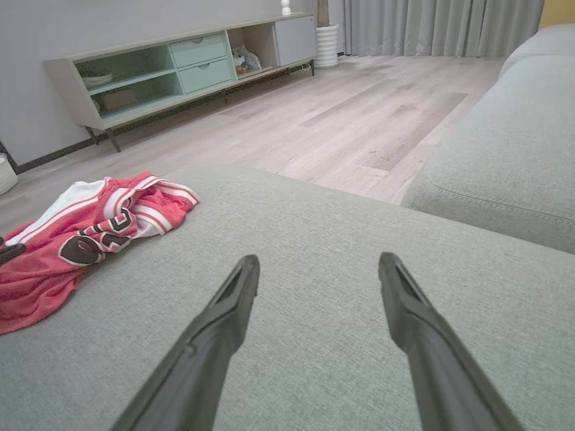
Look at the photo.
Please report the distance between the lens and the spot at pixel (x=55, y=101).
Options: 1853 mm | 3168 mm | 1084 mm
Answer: 1853 mm
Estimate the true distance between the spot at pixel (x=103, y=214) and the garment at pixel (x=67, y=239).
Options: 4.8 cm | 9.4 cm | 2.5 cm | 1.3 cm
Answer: 4.8 cm
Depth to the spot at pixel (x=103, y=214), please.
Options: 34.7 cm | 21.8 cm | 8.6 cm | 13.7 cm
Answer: 34.7 cm
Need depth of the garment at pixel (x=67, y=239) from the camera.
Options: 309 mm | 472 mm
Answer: 309 mm
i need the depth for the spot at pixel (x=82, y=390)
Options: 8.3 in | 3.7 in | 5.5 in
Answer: 8.3 in
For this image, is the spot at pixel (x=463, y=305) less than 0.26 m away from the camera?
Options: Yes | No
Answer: Yes
